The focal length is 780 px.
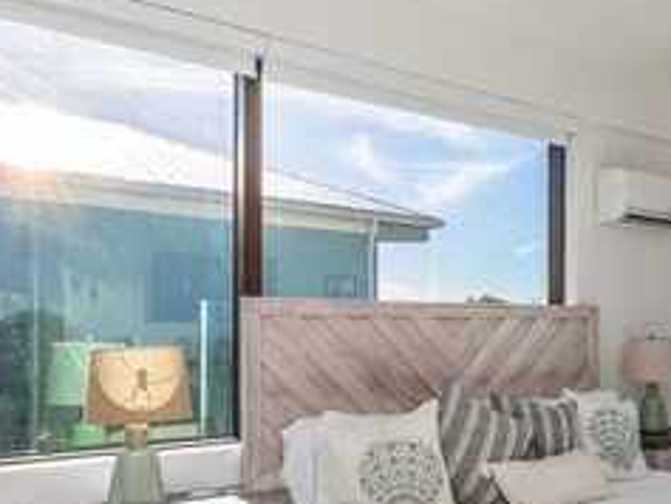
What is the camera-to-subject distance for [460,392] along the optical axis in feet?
10.4

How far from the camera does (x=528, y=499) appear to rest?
276 centimetres

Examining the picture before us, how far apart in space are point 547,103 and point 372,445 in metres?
2.23

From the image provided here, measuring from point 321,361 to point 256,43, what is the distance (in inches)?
51.6

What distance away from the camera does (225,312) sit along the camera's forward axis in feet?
11.0

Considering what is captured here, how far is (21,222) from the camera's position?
3.07 m

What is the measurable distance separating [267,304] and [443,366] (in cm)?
90

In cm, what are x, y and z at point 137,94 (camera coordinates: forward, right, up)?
(334, -71, 58)

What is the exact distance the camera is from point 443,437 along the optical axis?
9.89ft

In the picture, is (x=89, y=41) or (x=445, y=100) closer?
(x=89, y=41)

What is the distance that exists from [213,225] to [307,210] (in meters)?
0.42

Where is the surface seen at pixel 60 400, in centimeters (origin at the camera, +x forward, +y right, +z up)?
(304, -94, -55)

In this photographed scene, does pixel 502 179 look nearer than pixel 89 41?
No

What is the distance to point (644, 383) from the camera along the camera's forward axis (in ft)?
14.0

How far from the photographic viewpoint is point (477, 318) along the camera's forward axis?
3.78m

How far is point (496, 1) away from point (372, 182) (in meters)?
1.04

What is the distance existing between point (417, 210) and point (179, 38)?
4.26ft

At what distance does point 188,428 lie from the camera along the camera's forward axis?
10.6 ft

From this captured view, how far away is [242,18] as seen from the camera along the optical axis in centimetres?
336

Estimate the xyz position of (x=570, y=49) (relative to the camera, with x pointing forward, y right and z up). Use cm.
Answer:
(421, 131, 110)
